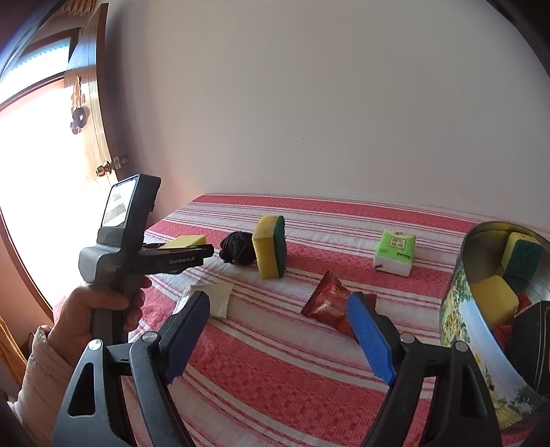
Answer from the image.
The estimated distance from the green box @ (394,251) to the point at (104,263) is 30.0 centimetres.
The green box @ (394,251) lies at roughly 22.5 centimetres from the camera.
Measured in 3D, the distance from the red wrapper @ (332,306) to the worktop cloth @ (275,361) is 7.1 centimetres.
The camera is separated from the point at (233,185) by 58.2 centimetres.
